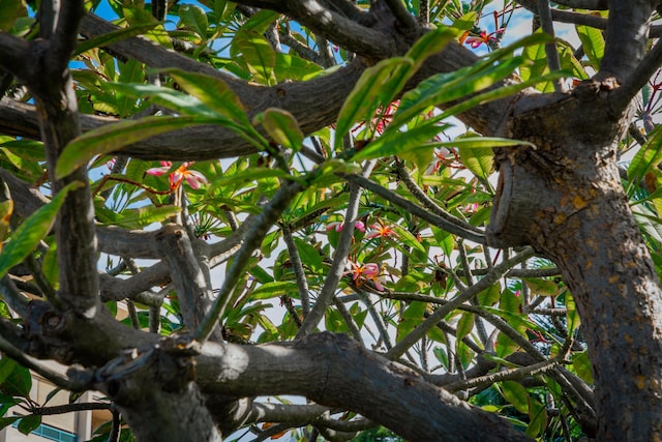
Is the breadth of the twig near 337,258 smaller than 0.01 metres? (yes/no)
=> no
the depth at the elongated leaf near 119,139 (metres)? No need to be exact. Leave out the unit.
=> 1.3
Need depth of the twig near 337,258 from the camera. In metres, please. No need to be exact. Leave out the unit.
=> 2.2
